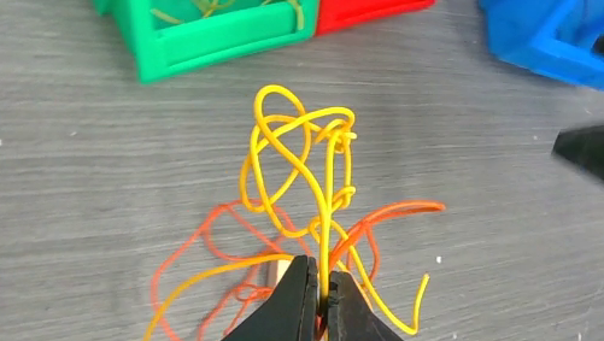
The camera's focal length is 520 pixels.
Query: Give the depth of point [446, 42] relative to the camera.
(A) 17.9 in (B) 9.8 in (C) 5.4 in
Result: A
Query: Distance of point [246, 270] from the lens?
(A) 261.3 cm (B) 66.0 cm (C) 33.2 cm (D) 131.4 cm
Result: C
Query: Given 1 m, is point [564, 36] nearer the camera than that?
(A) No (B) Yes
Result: B
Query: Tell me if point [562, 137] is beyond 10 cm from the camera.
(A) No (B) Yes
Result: B
